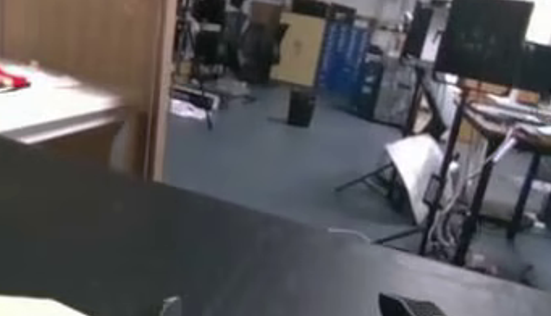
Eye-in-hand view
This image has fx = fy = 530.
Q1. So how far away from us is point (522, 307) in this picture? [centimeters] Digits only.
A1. 54.7

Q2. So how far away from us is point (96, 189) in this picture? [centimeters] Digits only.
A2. 63.5

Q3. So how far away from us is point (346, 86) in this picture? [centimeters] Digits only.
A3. 714.3

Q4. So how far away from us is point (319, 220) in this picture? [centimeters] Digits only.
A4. 292.0

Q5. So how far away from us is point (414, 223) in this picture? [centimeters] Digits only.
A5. 316.5

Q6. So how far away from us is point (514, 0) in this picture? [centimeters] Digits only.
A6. 202.0

